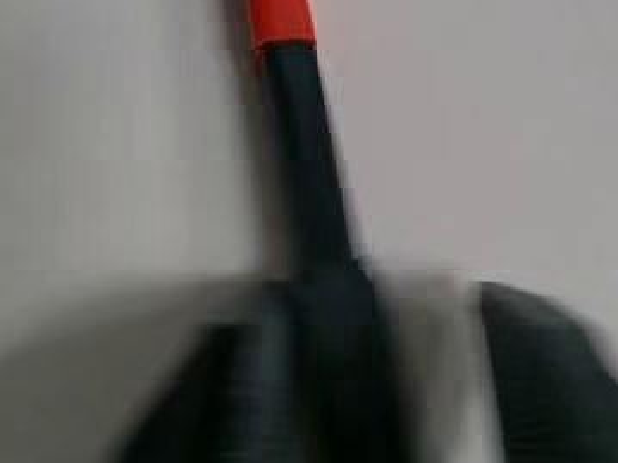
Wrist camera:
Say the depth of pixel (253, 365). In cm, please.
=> 7.5
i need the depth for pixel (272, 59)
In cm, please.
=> 10.4
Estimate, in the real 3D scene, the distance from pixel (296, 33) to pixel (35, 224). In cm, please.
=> 4.8
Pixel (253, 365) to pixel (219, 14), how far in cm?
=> 6.3
